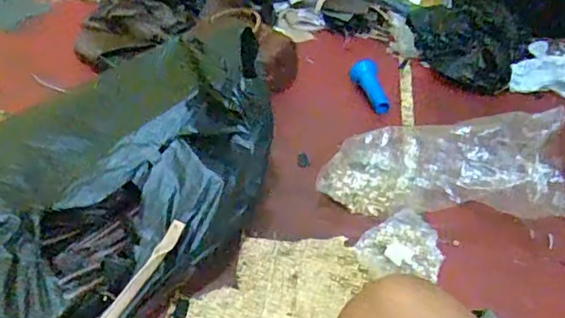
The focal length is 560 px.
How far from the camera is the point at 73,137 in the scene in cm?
83.3

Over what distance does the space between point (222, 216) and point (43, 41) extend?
847 mm

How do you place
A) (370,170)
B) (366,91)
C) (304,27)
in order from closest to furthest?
(370,170) < (366,91) < (304,27)

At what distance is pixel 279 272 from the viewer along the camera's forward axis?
2.730ft

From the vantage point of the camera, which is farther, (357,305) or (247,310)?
(247,310)

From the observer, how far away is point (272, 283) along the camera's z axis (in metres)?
0.82

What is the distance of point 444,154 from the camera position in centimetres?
83.9

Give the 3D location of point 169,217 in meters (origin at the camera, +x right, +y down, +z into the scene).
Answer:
(-0.153, 0.080, 0.760)

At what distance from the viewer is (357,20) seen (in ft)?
4.89

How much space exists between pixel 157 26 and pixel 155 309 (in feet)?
2.78

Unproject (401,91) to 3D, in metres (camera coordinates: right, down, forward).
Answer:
(0.267, -0.151, 1.262)

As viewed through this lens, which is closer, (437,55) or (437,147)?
(437,147)

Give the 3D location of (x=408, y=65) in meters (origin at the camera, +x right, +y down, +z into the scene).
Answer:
(0.307, -0.228, 1.363)

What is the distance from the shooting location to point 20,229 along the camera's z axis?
27.24 inches

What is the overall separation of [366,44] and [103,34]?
671mm

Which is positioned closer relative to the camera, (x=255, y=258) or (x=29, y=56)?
(x=255, y=258)

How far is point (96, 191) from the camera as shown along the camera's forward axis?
30.78 inches

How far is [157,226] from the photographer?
2.464ft

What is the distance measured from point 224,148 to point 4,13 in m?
1.24

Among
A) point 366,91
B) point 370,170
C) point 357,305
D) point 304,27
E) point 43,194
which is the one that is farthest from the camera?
point 304,27

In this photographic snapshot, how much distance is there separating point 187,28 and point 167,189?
73.6 cm

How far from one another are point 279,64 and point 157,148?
1.846ft

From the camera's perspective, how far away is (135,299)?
72.0cm
